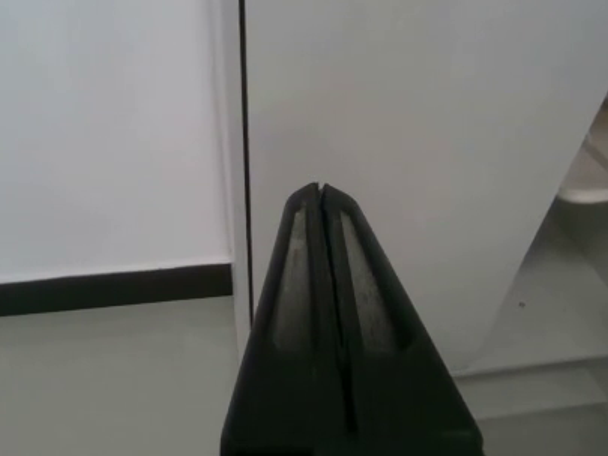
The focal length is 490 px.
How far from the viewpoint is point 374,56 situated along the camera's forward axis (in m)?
0.306

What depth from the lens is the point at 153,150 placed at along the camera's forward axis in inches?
27.02

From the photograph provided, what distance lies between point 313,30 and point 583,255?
0.694 m

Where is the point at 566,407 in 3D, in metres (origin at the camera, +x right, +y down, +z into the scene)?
(0.409, 0.280, 0.787)

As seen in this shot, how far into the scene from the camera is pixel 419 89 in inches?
13.00

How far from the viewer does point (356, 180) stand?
0.371 meters

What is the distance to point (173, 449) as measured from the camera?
2.328ft

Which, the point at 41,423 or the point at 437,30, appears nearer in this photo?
the point at 437,30

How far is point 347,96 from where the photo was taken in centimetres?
32.1

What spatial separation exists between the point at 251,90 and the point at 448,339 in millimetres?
385

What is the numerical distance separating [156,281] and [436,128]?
621 millimetres

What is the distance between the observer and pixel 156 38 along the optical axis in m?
0.585

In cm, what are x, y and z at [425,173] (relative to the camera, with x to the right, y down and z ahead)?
(9.3, -4.2, 38.2)

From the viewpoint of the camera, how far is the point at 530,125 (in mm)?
373

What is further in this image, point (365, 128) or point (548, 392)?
point (548, 392)

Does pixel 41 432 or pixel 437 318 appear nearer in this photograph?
pixel 437 318

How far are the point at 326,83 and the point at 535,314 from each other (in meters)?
0.558

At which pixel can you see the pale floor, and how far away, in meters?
(72, 381), 0.765 meters
